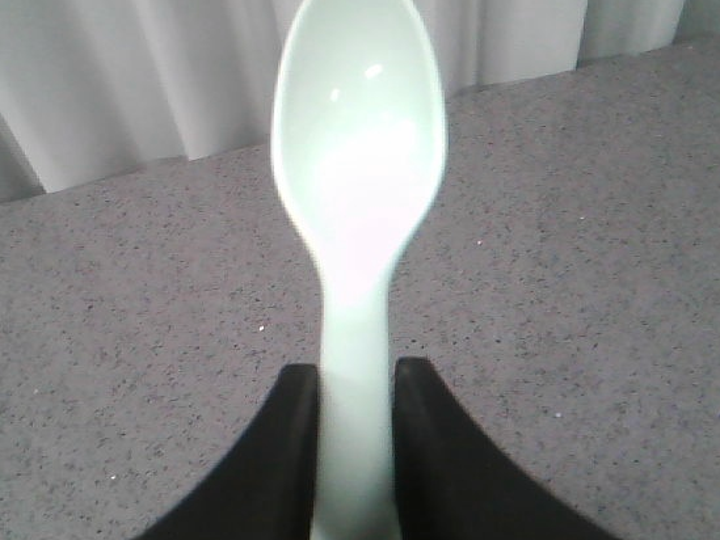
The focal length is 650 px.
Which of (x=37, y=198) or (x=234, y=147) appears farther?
(x=234, y=147)

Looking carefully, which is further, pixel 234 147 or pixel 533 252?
pixel 234 147

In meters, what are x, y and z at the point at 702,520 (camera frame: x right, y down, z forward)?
(0.200, 0.147, 0.389)

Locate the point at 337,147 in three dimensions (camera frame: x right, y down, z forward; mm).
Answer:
(-5, -30, 157)

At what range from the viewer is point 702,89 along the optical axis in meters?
0.64

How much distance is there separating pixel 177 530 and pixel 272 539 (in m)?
0.01

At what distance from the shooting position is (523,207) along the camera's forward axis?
0.56 metres

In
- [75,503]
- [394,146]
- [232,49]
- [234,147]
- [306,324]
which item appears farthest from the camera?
[234,147]

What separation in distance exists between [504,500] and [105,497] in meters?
0.42

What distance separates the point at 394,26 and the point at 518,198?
16.75 inches

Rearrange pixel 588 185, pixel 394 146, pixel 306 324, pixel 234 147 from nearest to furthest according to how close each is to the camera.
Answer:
pixel 394 146
pixel 306 324
pixel 588 185
pixel 234 147

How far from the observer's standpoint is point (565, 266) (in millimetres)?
518

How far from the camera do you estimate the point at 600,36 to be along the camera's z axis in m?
0.70

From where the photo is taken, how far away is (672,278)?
0.50m

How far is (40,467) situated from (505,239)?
389 mm

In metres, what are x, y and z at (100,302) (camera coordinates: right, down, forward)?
(-0.215, 0.027, 0.537)

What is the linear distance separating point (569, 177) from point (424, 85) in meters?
0.46

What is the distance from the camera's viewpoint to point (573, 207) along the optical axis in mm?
557

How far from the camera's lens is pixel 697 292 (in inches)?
19.32

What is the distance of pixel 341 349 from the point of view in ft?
0.39

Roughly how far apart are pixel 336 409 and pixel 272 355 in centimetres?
37.9

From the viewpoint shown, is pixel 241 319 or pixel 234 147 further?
pixel 234 147

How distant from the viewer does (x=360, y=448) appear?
0.379 feet
